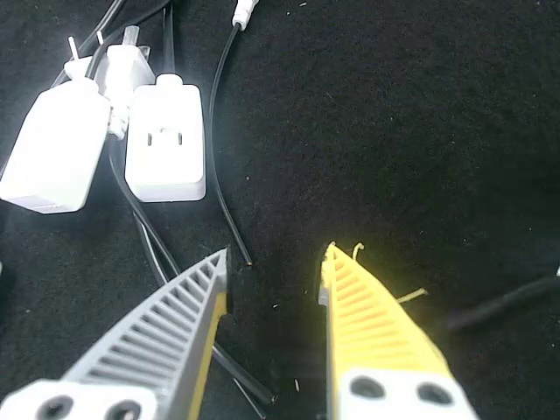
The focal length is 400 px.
Say the depth of the white block. Round it. -> 6 in
how long the outlet socket is? Round it. -> 2 in
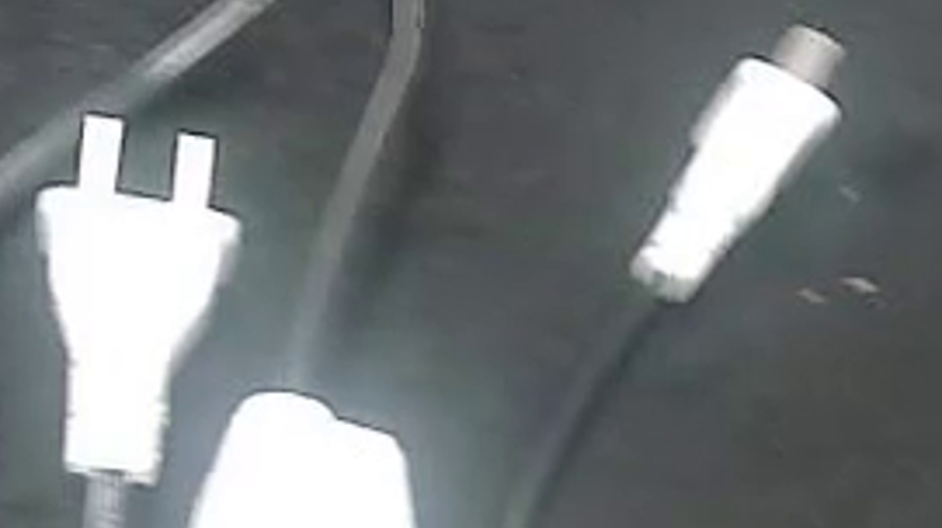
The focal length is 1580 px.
Say the depth of the slim white connector. Round it. -> 10 in
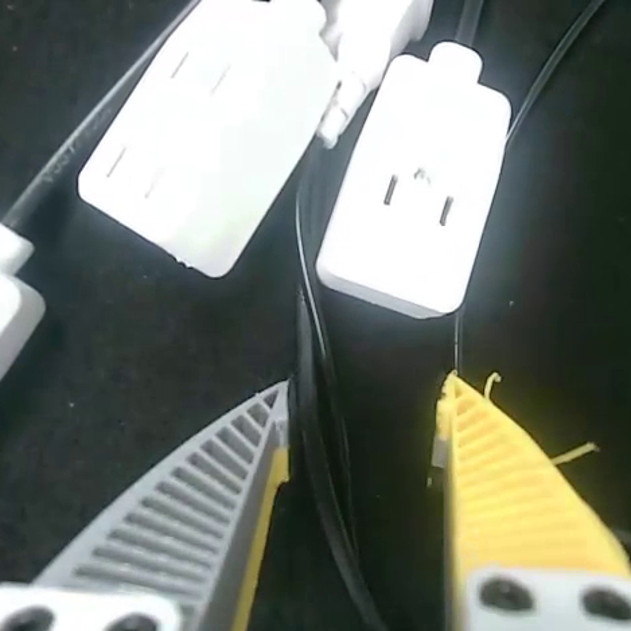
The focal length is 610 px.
Say the depth of the white rectangular plastic outlet socket @ (412, 183). Round it. -> 5 in
